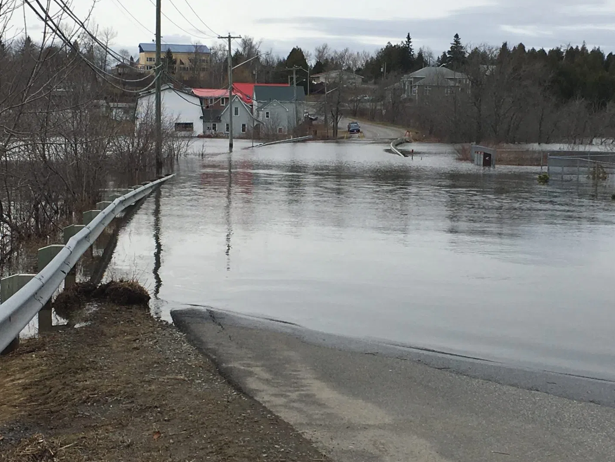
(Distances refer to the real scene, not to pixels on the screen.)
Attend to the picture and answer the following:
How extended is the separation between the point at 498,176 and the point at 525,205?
1566 centimetres

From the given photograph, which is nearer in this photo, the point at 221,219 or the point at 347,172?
the point at 221,219

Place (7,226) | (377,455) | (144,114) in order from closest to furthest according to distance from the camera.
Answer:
1. (377,455)
2. (7,226)
3. (144,114)

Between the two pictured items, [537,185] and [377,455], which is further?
[537,185]

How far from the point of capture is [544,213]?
2590 centimetres

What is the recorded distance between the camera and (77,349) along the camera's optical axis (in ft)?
30.2

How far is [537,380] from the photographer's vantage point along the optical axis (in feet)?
28.6

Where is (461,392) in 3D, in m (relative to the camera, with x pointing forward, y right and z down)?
(8.20, 1.32, 1.37)

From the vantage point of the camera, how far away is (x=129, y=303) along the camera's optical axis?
461 inches

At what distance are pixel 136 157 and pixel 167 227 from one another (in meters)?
15.4

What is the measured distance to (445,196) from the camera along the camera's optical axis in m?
31.2

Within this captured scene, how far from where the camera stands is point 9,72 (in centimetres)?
1748

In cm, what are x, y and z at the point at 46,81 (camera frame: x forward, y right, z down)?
(1778, -471, -269)

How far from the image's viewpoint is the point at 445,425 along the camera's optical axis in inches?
281

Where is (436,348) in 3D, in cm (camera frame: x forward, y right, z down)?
(999, 134, 122)

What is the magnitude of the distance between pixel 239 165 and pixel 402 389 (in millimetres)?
41834

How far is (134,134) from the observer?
113 ft

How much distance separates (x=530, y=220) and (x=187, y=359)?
1639 centimetres

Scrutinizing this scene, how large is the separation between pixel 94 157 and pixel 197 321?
14.8m

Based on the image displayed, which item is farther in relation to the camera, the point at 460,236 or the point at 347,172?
the point at 347,172

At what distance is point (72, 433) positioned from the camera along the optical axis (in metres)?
6.55

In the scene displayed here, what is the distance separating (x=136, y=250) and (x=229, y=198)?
11843 millimetres

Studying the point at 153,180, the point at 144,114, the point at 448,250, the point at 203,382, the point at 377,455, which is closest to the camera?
the point at 377,455
